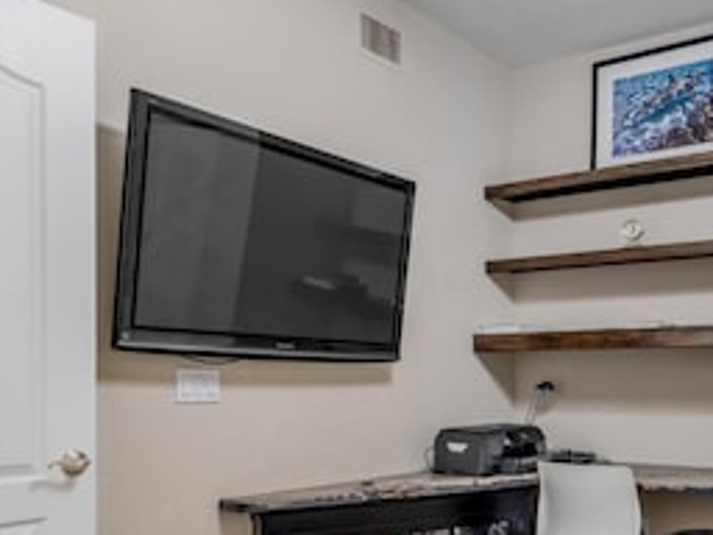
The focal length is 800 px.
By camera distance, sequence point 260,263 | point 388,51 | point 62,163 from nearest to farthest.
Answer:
point 62,163
point 260,263
point 388,51

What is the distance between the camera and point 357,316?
3.31 metres

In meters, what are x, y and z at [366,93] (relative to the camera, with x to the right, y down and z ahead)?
(0.08, -0.70, 3.59)

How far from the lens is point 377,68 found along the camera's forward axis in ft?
12.0

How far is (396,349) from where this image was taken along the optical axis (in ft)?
11.3

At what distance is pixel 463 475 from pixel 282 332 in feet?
3.28

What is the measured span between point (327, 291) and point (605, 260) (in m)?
1.38

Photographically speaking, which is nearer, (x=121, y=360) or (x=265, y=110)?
(x=121, y=360)

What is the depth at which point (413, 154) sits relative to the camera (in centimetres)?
377

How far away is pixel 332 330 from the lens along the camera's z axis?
3.20m

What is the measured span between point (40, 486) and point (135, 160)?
3.14 ft

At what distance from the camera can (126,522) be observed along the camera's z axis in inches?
104

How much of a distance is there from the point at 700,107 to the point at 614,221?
667mm

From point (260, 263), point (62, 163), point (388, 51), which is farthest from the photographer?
point (388, 51)

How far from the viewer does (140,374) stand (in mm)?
2746

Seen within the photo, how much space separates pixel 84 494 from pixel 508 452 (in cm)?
172

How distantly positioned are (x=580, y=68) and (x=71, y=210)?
2672 mm

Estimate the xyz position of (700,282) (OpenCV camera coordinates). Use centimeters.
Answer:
(160, 5, 355)

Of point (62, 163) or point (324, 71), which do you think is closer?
point (62, 163)

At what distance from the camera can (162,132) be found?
271 centimetres

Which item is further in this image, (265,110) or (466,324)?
(466,324)

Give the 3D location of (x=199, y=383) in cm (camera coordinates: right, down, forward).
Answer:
(-50, 40, 287)

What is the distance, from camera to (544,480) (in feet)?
10.3
